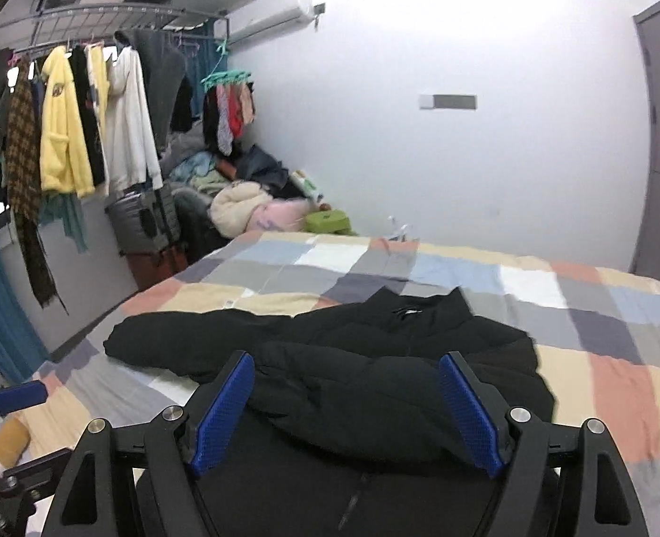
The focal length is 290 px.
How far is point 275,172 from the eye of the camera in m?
1.938

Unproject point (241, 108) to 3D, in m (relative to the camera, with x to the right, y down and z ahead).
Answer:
(-0.561, -1.006, 1.566)

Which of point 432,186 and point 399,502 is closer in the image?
point 399,502

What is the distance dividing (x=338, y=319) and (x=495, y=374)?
314 millimetres

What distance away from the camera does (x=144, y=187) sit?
1.485 m

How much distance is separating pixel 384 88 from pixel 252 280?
4.726 feet

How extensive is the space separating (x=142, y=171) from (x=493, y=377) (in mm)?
1460

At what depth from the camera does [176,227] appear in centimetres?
172.8

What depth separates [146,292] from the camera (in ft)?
2.739

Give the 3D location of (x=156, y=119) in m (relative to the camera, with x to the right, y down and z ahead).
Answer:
(-0.861, -0.734, 1.101)

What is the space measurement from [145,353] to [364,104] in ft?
5.738

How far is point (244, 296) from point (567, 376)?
769mm

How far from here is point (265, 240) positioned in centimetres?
110.4

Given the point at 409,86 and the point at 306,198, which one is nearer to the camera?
the point at 409,86

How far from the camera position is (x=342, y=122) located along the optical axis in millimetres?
1733

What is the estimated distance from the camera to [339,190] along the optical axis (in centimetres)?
195.8

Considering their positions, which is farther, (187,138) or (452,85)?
(187,138)

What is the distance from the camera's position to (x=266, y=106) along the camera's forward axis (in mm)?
1895

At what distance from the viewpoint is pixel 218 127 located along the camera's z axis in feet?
5.175

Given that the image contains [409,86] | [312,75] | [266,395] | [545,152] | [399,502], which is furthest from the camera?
[312,75]

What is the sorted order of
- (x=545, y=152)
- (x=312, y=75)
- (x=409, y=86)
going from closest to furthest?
(x=545, y=152), (x=409, y=86), (x=312, y=75)

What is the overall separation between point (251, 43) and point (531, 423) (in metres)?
2.515

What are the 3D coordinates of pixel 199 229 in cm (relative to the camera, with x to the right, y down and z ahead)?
(-87.1, -26.0, 179.0)
